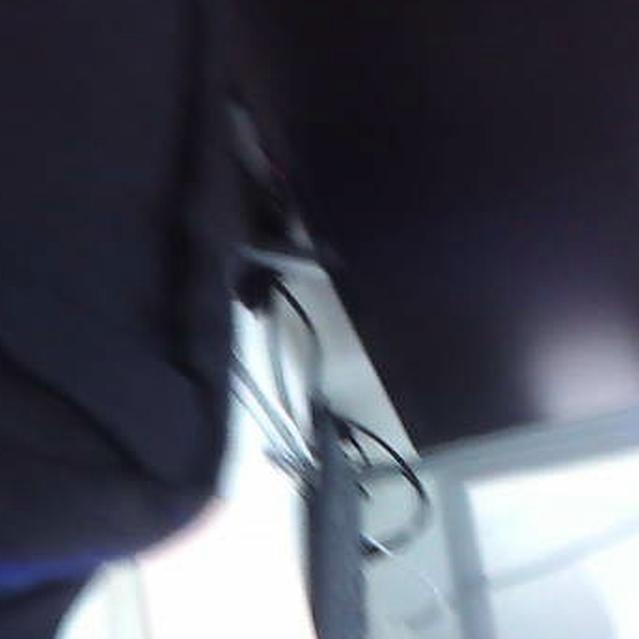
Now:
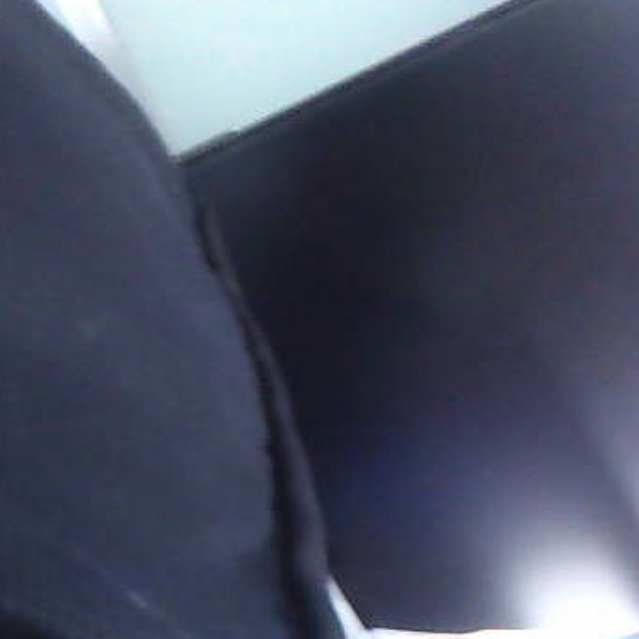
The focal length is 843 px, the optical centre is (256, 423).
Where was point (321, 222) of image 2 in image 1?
out of view
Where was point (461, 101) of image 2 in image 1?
out of view
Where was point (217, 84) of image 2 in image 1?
out of view
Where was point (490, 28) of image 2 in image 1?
out of view
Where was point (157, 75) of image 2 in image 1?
out of view
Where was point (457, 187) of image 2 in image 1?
out of view
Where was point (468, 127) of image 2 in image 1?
out of view
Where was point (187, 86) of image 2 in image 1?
out of view
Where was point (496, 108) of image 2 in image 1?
out of view
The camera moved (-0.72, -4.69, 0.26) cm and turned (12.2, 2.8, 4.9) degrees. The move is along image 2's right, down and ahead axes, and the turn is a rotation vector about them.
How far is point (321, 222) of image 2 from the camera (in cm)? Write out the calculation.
In image 1: out of view, so can't triangulate
Depth by eye ≈ 42.2 cm
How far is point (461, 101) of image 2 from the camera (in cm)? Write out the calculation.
In image 1: out of view, so can't triangulate
Depth by eye ≈ 38.2 cm
